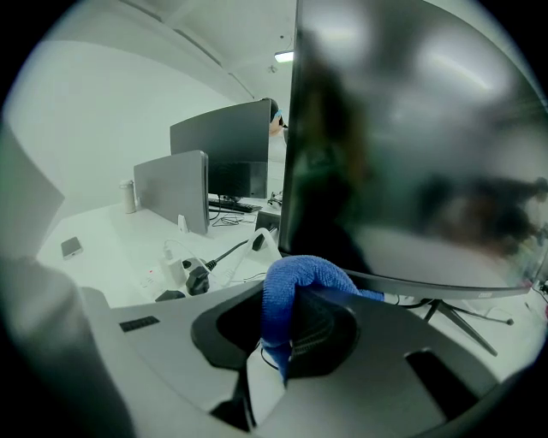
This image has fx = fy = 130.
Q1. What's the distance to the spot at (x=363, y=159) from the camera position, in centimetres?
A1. The depth is 7.4 centimetres.

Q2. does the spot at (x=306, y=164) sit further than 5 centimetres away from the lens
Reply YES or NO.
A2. YES

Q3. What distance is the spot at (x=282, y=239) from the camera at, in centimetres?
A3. The camera is 11.8 centimetres from the spot at (x=282, y=239).

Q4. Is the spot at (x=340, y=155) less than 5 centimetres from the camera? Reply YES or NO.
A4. NO

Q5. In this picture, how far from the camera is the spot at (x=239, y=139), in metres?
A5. Its depth is about 0.431 metres.

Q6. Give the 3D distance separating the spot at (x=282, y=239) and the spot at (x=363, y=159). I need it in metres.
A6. Around 0.091 metres, point to point.

